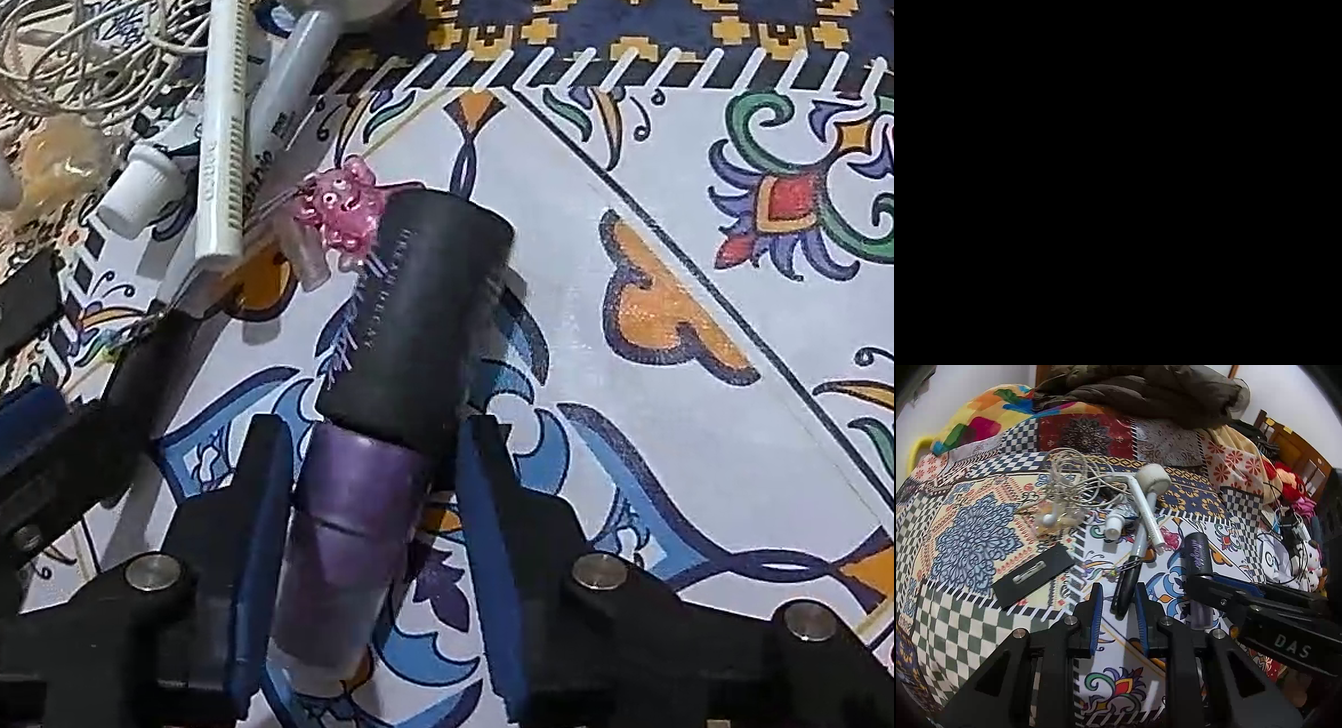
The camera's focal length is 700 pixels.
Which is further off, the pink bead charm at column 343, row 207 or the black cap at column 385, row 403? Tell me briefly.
The pink bead charm.
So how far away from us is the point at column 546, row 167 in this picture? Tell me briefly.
The point at column 546, row 167 sits about 145 mm away.
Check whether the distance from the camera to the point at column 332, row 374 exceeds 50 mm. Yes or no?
Yes
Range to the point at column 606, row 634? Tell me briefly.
Maybe 75 mm.
